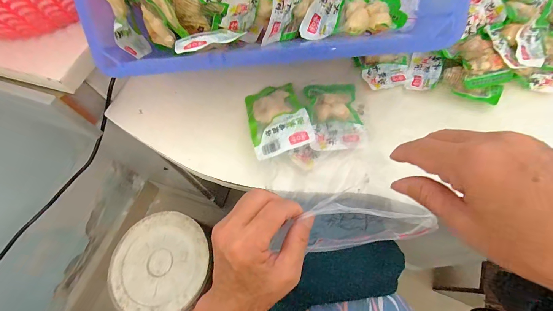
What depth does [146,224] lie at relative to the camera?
2.417 feet

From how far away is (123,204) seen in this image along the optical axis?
956 mm

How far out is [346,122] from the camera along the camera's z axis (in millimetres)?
374

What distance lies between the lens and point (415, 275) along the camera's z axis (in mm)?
834

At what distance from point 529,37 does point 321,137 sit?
33.4 centimetres

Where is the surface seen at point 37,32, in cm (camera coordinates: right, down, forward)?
(-35.1, -18.0, 38.3)

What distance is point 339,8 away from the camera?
33.1 centimetres

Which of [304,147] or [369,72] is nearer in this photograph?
[304,147]

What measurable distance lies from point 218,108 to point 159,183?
0.71m

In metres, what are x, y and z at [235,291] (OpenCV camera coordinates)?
(-0.034, 0.114, 0.218)

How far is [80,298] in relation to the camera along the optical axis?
2.847ft

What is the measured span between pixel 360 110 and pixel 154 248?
0.65 m

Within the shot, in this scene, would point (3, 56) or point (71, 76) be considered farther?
point (3, 56)

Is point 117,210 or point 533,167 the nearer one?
point 533,167

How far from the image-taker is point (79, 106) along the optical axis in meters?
0.42

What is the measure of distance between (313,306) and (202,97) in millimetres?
401

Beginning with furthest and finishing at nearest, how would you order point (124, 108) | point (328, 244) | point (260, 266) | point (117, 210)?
point (117, 210) → point (124, 108) → point (328, 244) → point (260, 266)

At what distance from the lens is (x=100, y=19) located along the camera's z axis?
308mm

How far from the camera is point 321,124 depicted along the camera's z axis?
0.37 metres

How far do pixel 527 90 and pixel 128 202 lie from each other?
1.13m

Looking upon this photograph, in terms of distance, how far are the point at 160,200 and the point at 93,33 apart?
902 mm

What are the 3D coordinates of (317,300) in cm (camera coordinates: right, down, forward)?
(5.8, 21.0, 37.6)

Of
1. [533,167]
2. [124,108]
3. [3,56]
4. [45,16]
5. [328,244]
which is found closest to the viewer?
[533,167]
